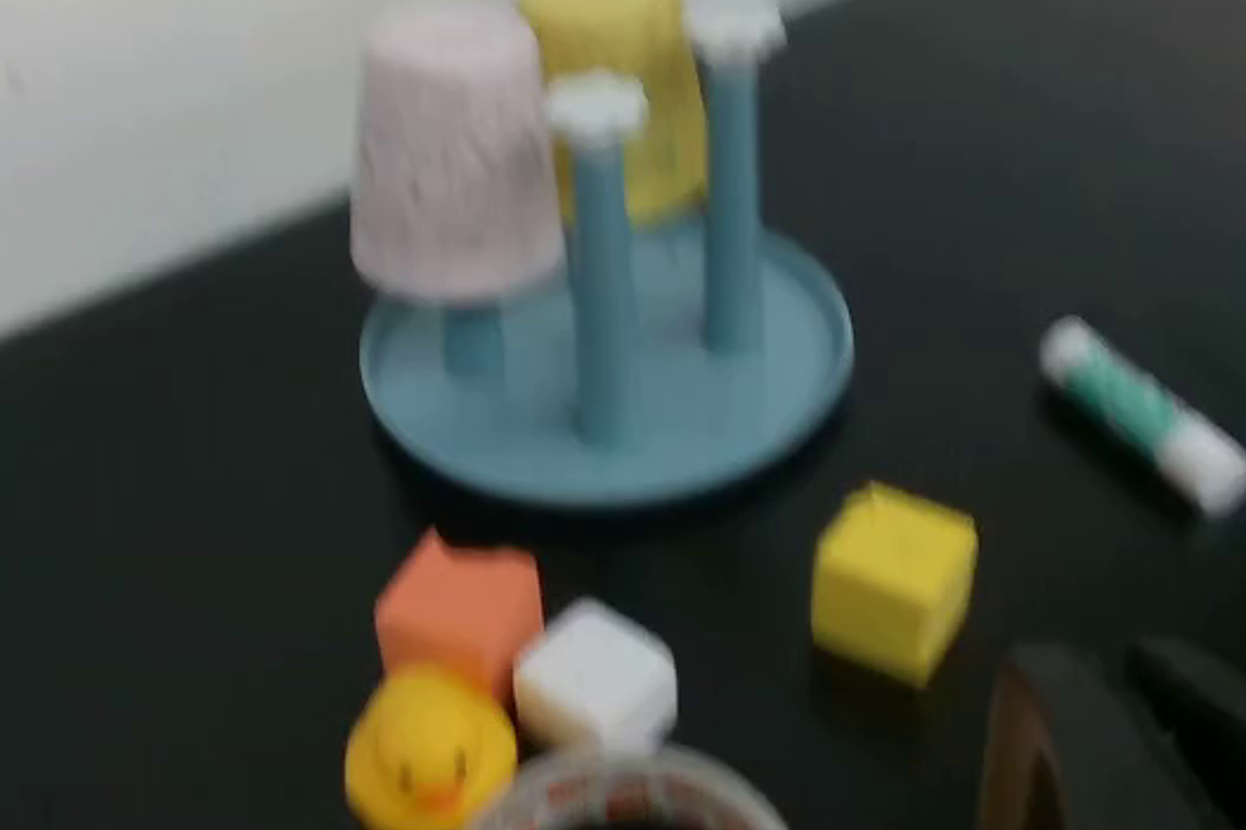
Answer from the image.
**Question:** What width must the gripper clear to close on the white cube at pixel (592, 684)? A rough figure will do.
**Answer:** 2 inches

**Question:** What is the depth value of the white cube at pixel (592, 684)? A rough figure will do.
**Answer:** 16 inches

**Question:** Give me the direct distance from the orange cube at pixel (462, 608) to the white cube at pixel (592, 684). A rough figure will do.
**Answer:** 2 inches

**Question:** Jaw opening for the rubber duck at pixel (431, 755)? A rough figure will do.
**Answer:** 2 inches

**Question:** i need the depth for the orange cube at pixel (462, 608)
A rough figure will do.
**Answer:** 16 inches

**Question:** So how far away from us is the rubber duck at pixel (431, 755) in this picture? A rough figure will do.
**Answer:** 15 inches

